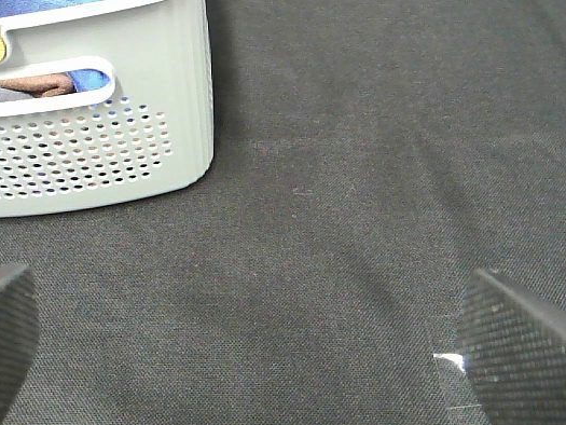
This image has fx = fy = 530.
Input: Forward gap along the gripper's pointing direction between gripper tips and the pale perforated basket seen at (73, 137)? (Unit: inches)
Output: 9.8
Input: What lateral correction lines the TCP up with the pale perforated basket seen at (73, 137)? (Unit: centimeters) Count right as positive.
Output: -11.9
